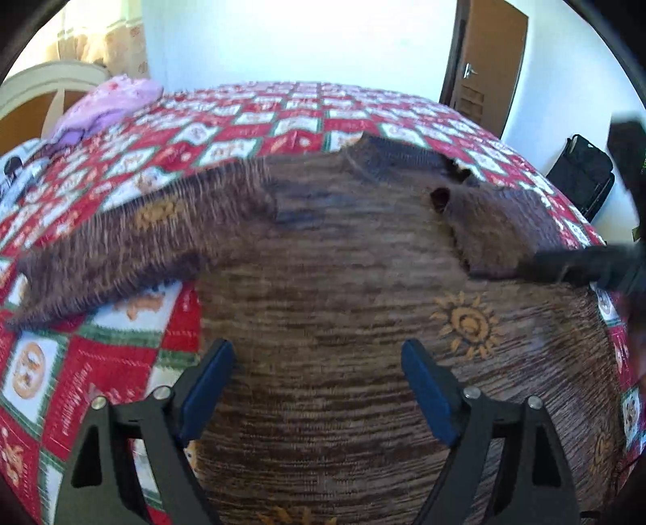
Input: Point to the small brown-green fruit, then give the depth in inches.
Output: This image doesn't seem to have a small brown-green fruit in it.
